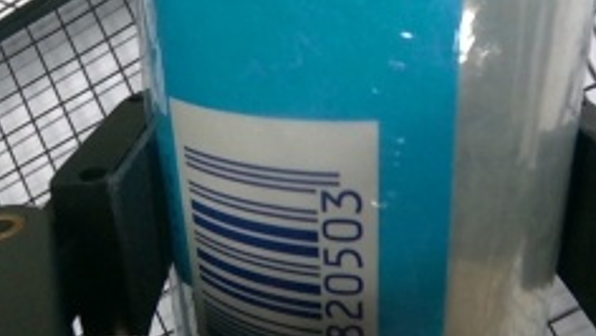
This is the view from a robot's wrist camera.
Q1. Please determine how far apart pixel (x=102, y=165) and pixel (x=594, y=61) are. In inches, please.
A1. 6.3 in

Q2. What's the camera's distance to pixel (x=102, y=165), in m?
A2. 0.079 m

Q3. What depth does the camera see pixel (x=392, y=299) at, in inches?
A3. 2.7 in

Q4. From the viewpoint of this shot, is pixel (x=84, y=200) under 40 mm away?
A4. no

